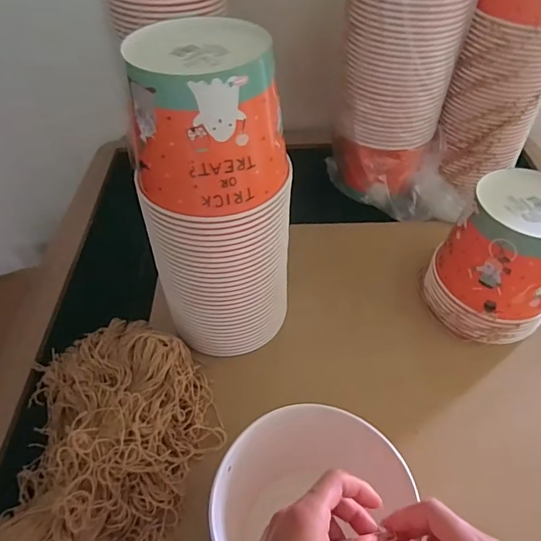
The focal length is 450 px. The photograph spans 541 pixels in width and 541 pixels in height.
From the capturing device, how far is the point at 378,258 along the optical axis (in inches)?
35.02

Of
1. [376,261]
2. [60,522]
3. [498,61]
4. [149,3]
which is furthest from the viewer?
[376,261]

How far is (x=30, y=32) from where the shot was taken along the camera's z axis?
1.09m

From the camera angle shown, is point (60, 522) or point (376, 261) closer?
point (60, 522)

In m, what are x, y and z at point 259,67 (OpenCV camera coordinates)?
(-0.009, -0.175, 0.380)

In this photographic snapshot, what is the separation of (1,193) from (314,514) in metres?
1.20

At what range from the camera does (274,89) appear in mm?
400

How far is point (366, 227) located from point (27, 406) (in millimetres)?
643

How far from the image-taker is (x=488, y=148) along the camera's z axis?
72.9 centimetres

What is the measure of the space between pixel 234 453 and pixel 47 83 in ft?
3.75

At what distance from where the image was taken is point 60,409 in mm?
531

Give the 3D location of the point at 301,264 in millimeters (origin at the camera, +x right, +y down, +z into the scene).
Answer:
(65, -14, 920)

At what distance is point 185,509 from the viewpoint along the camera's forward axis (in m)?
0.47

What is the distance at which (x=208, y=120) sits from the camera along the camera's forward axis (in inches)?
14.26

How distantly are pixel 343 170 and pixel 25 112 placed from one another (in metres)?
0.87

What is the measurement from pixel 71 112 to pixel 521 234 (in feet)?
3.88

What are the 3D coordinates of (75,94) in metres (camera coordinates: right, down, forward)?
(-0.531, -0.481, 1.219)

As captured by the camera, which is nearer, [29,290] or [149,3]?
[149,3]

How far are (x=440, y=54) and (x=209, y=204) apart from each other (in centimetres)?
41.9

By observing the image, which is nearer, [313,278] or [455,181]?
[455,181]

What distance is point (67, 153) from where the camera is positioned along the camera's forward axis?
126.6cm

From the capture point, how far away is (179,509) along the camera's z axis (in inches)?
18.63

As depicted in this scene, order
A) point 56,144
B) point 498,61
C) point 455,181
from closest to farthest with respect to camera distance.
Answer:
point 498,61 → point 455,181 → point 56,144
